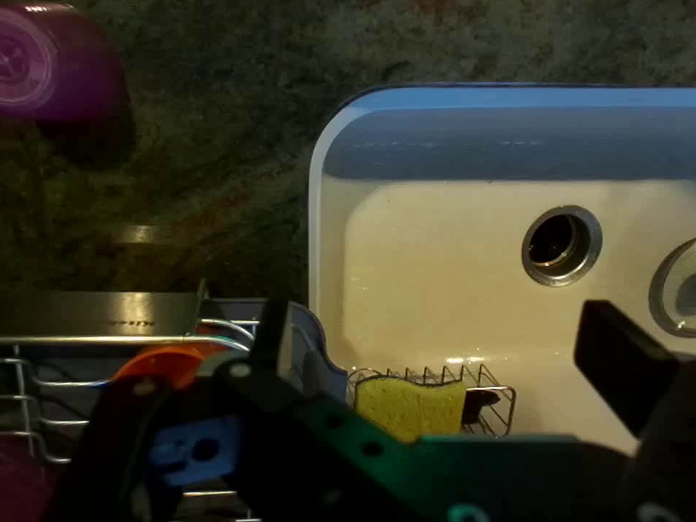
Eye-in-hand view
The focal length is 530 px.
- lens-to-counter @ 212,43 distance: 367 millimeters
- the drain @ 562,246 z distance from camera: 730 millimeters
- viewer distance to the yellow sponge @ 407,406: 574 millimeters
- how much farther pixel 557,380 is than pixel 23,224: 356 millimeters
